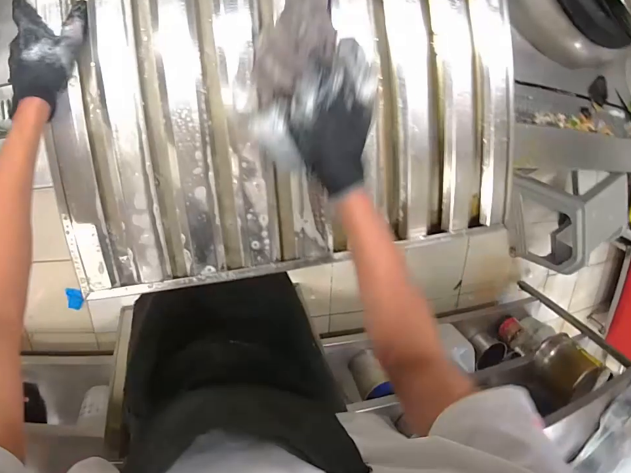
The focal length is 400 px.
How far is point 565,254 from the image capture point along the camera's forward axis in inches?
58.00

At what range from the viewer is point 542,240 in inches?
70.04

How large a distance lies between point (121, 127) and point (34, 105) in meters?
0.115

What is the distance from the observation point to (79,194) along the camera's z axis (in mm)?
432

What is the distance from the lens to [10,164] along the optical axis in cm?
29.0

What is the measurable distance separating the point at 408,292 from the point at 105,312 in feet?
4.273

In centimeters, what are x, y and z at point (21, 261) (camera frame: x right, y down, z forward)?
(-24.9, 2.4, 27.7)

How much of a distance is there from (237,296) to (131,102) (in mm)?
442

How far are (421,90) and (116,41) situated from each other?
38.9cm

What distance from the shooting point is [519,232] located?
1.648m

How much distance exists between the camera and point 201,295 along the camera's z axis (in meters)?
0.751

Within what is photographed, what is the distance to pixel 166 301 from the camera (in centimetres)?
75.6

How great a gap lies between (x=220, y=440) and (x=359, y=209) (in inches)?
10.66

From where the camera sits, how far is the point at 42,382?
1.421m

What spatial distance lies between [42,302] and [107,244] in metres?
1.187

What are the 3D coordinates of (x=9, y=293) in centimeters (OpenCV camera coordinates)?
(-23.5, 4.8, 24.5)

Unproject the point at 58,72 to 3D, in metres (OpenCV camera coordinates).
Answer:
(-0.272, -0.177, 0.342)

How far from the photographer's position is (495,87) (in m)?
0.532
